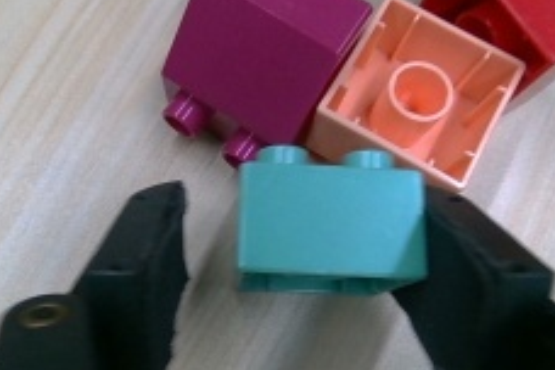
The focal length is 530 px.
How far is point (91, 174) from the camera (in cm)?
12.4
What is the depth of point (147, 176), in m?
0.124
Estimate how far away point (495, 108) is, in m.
0.105
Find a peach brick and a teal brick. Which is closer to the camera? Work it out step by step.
Peach brick: at (417, 93), depth ≈ 11.2 cm
Teal brick: at (329, 220), depth ≈ 8.9 cm
Depths: 8.9 < 11.2
Closer to the camera: teal brick
